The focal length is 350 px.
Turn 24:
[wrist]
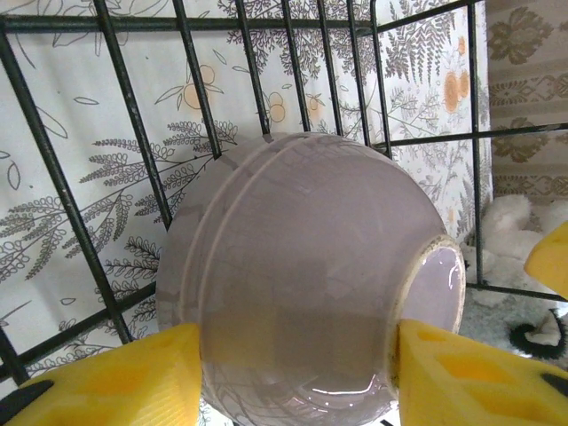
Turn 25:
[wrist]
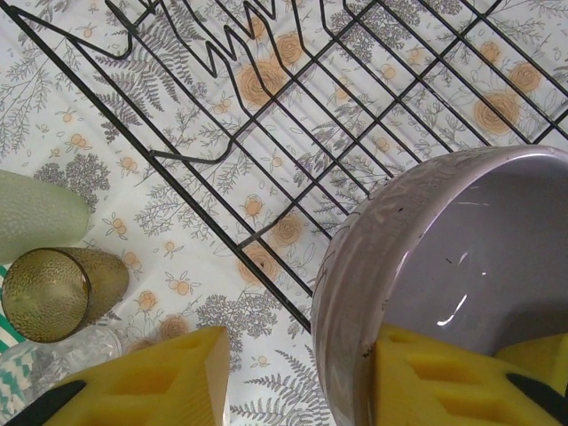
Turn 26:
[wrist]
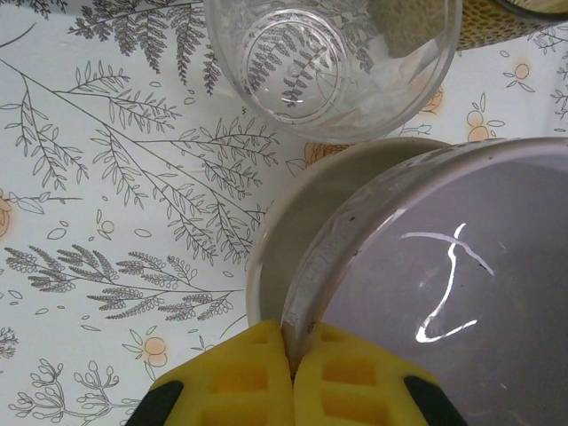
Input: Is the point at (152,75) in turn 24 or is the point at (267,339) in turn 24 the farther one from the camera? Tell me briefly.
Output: It's the point at (152,75) in turn 24.
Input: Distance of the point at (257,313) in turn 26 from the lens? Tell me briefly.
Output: It's 12.6 cm away.
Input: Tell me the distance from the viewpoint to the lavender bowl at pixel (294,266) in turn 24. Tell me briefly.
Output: Estimated at 8.6 cm.
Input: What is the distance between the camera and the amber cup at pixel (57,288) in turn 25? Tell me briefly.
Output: Approximately 26.3 cm.
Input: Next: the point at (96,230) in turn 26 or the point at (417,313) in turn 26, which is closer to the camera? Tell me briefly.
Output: The point at (417,313) in turn 26, I think.
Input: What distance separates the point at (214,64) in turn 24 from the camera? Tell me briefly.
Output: 15.0 cm.
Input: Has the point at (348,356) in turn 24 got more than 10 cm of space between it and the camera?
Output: no
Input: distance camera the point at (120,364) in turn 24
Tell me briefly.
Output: Roughly 7.1 cm.
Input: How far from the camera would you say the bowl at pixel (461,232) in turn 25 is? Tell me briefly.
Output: It's 14.2 cm away.
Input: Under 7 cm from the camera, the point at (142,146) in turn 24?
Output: no
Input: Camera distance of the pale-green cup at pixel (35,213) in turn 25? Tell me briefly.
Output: 26.2 cm, roughly.
